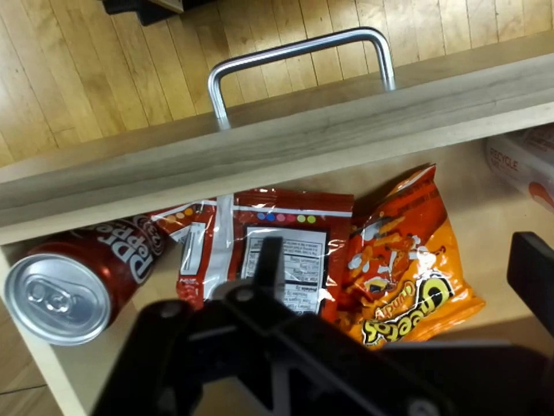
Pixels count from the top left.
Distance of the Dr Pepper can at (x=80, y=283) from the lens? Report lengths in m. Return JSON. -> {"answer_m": 0.226}
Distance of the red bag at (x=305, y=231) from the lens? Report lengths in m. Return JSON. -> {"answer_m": 0.267}
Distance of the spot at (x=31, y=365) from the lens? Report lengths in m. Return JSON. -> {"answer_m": 0.464}
